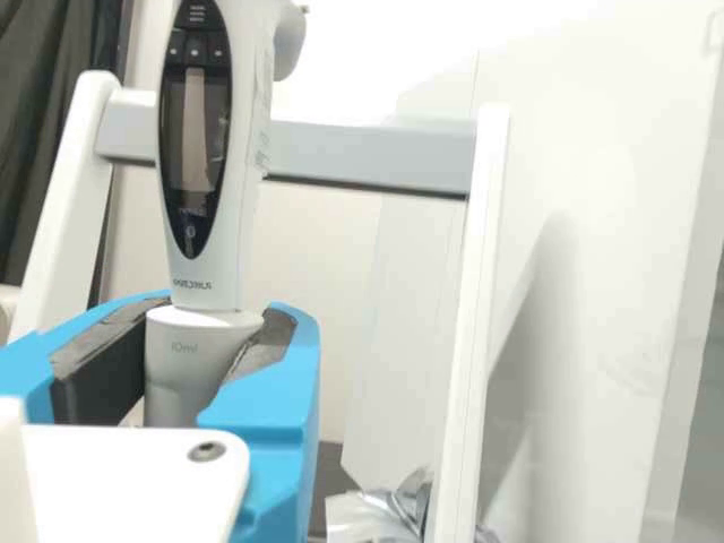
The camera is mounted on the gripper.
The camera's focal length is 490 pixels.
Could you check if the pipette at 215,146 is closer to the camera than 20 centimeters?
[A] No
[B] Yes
B

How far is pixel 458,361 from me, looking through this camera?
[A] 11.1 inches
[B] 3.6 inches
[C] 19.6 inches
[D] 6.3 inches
A

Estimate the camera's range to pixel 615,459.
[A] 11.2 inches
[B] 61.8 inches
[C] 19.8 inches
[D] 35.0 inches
A

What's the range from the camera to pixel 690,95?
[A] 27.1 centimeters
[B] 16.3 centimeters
A

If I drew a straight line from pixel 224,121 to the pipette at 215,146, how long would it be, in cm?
0.5 centimeters

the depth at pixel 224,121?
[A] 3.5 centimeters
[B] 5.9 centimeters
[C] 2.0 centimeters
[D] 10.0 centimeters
D

